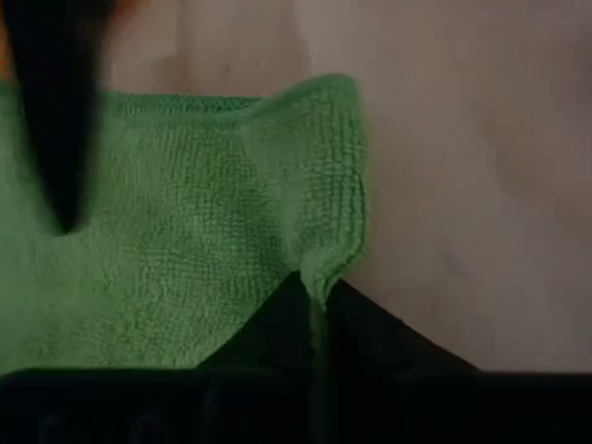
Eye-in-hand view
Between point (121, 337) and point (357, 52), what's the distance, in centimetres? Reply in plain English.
Between point (121, 337) and point (357, 52), the distance is 12.3 centimetres.
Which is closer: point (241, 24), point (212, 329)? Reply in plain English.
Out of point (241, 24) and point (212, 329), closest to the camera is point (212, 329).
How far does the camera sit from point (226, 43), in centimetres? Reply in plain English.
Point (226, 43) is at a depth of 15.6 centimetres.
